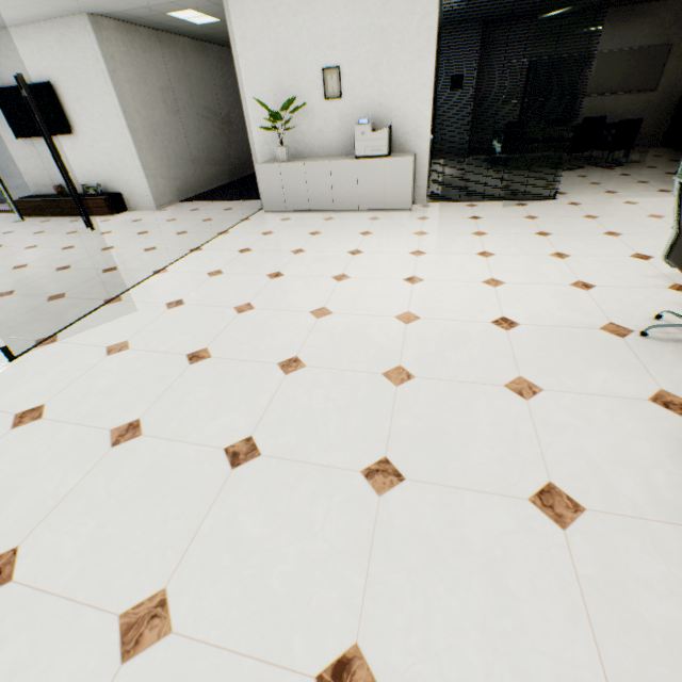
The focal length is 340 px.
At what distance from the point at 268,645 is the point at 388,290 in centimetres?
270

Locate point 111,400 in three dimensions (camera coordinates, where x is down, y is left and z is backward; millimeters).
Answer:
(388, 1507, -2238)

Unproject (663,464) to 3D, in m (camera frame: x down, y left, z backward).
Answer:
(0.57, -1.50, -1.59)

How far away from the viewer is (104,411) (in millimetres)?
2148

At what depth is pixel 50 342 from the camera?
114 inches

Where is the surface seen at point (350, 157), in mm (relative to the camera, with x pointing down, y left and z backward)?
(-3041, -150, -5641)

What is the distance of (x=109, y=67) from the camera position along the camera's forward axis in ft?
19.1

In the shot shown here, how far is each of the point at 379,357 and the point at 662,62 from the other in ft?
39.2

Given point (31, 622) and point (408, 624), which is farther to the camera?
point (31, 622)

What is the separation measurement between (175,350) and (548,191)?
664 centimetres

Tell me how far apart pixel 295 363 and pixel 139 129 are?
22.4ft

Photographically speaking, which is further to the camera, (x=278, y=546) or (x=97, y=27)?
(x=97, y=27)

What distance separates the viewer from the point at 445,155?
10.2 metres

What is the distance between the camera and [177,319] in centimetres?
310

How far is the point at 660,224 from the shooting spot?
14.0 ft

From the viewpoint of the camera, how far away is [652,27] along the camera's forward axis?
8133mm

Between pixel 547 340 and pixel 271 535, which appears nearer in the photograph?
pixel 271 535

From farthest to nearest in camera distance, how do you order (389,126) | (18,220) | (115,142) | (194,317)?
(18,220) → (115,142) → (389,126) → (194,317)

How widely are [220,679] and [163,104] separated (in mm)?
9017

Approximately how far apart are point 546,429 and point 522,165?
8843 millimetres

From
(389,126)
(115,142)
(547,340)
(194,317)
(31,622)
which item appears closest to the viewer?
(31,622)

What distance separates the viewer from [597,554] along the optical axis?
1.30 metres

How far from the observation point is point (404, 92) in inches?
202
